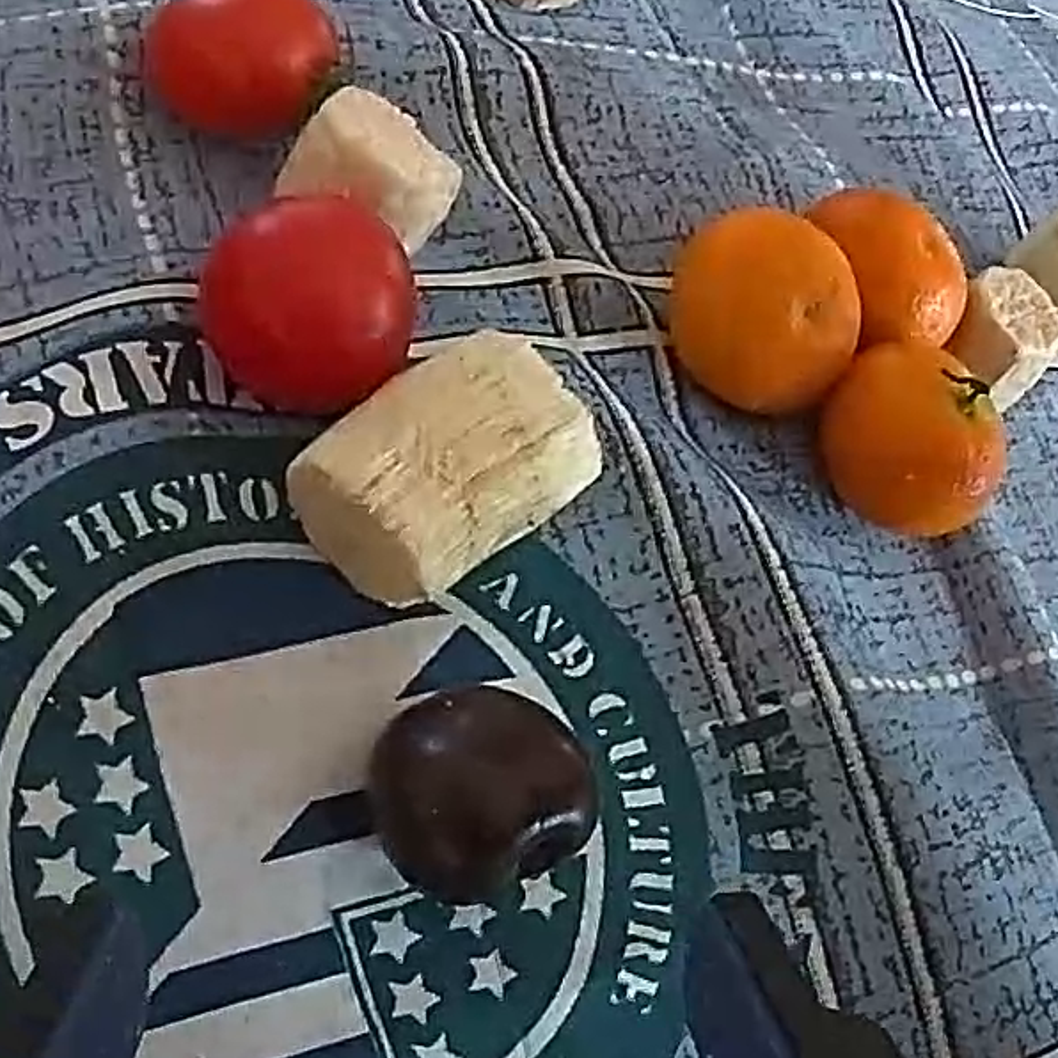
Prompt: What's the distance between the red tomato at (304,286) and the orange at (767,302) (meters)? Just the number.
Response: 0.077

Prompt: distance from camera to the orange at (767,302) (meters)? Just the number.
Response: 0.168

Prompt: I'd like to know the width of the red tomato at (304,286). Measure in meters. Just the number.
Response: 0.031

